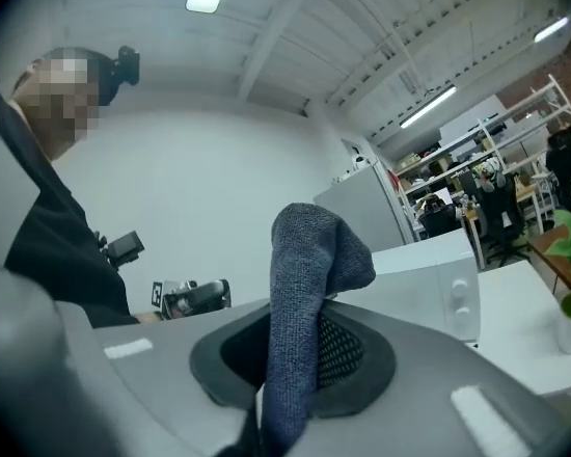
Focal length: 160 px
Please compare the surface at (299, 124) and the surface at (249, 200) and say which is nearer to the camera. surface at (249, 200)
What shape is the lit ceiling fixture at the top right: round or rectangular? Rectangular
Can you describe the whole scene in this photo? A wide-angle view shows a dark blue-grey cloth held up in front of the camera in a room with white walls and a high white ceiling. A person in dark clothing with a device strapped to their head stands at the left. Shelving, office chairs and desks fill the background on the right.
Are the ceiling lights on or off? On
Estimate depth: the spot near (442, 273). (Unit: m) 0.25
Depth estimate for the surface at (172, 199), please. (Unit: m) 0.82
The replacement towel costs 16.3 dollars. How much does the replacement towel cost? 16.3 dollars
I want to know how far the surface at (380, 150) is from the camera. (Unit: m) 3.01
